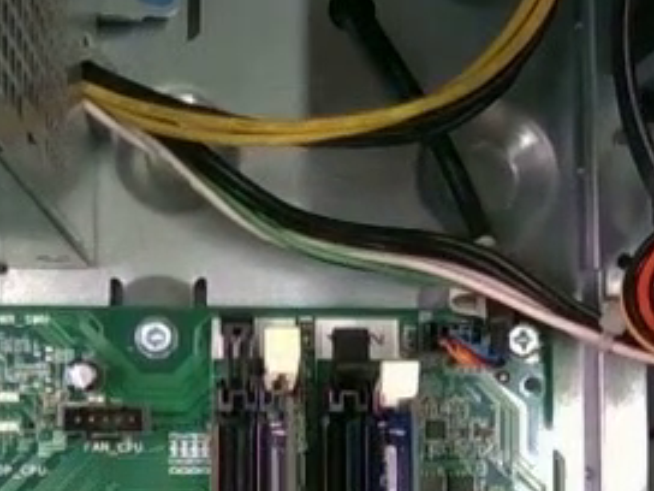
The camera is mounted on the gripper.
Input: How far away from the viewer does pixel column 13, row 302 sit, in inches? Reply in plain English.
Output: It's roughly 7 inches from the lens.
Input: Between pixel column 626, row 87 and pixel column 311, row 184, what's the distance, in inches? Reply in plain English.
Output: 3 inches or so.
Input: Which one is farther, camera-wise: pixel column 611, row 403 or pixel column 626, row 87? Reply in plain English.
Output: Pixel column 611, row 403 sits farther back.
Input: how far away is pixel column 643, row 405 from the camera in this shot
In inches, please. Reply in plain English.
Output: Its depth is about 8 inches.
Input: Find the distance between pixel column 311, row 184 and the camera. In inches, please. Reply in plain English.
Output: Roughly 8 inches from the viewpoint.
Input: what's the real distance pixel column 227, row 333 to pixel column 611, row 403
In inches, please. Reply in plain English.
Output: That's roughly 3 inches.
Input: What's the camera's distance to pixel column 227, row 333, in inches? Reply in plain English.
Output: Looks like 7 inches.
Input: From where this photo was taken, how far away is pixel column 51, row 143, in inches? Reply in plain English.
Output: Approximately 6 inches.
